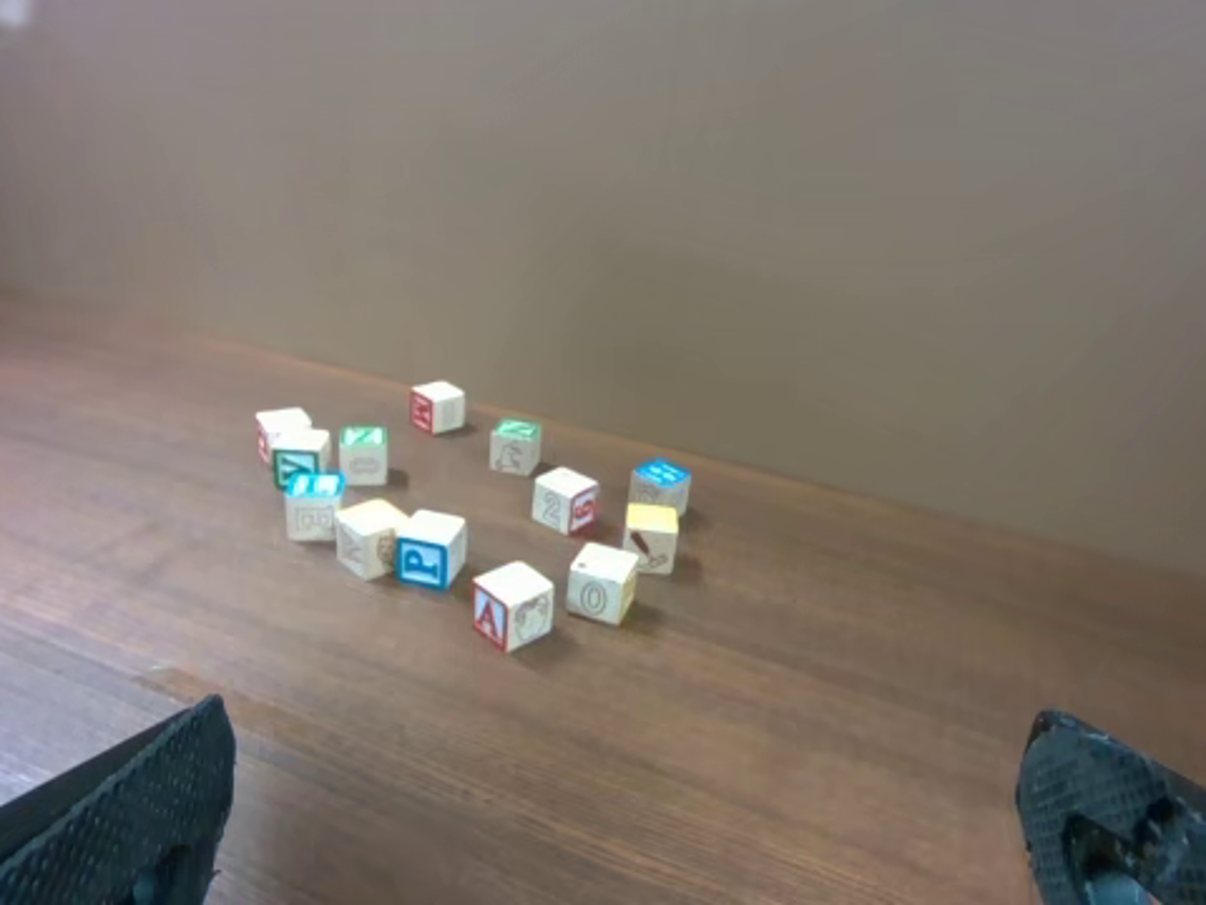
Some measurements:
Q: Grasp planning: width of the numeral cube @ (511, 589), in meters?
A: The numeral cube @ (511, 589) is approximately 0.037 meters in width.
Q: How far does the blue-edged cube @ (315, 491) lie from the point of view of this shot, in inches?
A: Seen from the camera, the blue-edged cube @ (315, 491) lies at a depth of 18.4 inches.
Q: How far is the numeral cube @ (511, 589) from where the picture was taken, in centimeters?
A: The z-distance from the camera to the numeral cube @ (511, 589) is 40.1 centimeters.
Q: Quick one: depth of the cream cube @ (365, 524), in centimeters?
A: The cream cube @ (365, 524) has a depth from the camera of 44.1 centimeters.
